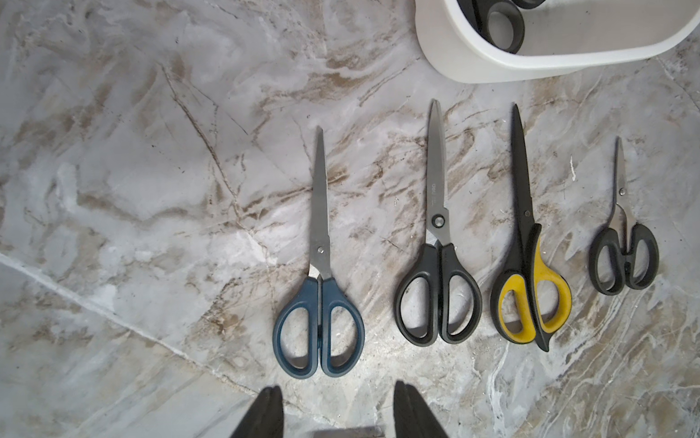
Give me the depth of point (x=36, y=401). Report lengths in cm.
That's 19.9 cm.
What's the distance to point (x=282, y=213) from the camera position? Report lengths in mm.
Around 213 mm.
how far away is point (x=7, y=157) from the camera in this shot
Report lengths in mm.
It's 185 mm away.
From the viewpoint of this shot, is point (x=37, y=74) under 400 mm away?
Yes
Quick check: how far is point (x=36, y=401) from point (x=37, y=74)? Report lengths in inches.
Close to 8.0 in.
